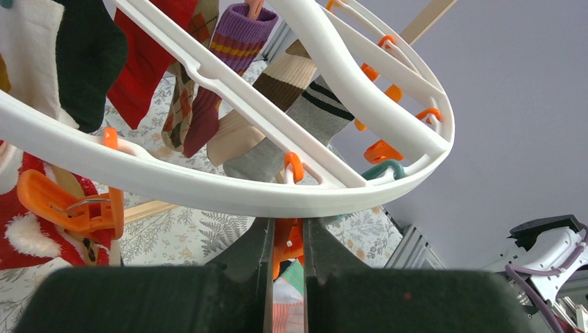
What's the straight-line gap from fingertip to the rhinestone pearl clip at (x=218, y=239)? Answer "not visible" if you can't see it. not visible
